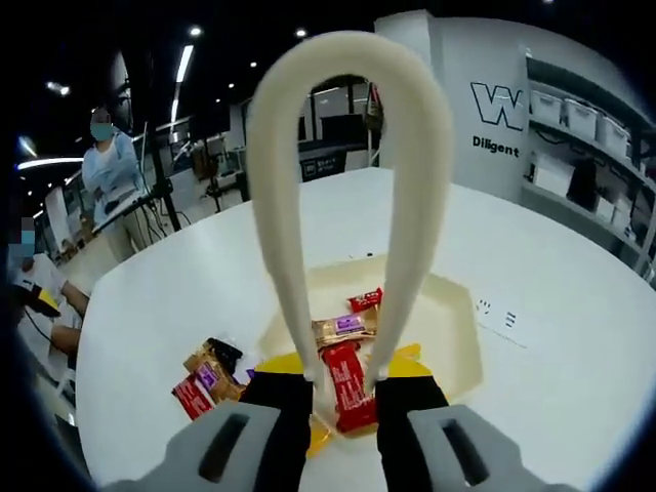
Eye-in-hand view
Input: Which of these two is further from the camera: the shallow cream container near (456, 333), point (180, 153)?
Output: point (180, 153)
Input: Which of these two is further from the camera: point (361, 391), point (460, 322)?
Output: point (460, 322)
Input: Which of these two is further from the camera: point (500, 392), point (206, 140)?
Output: point (206, 140)
Input: Which of these two is further from the camera: point (363, 152), point (231, 139)?
Output: point (231, 139)
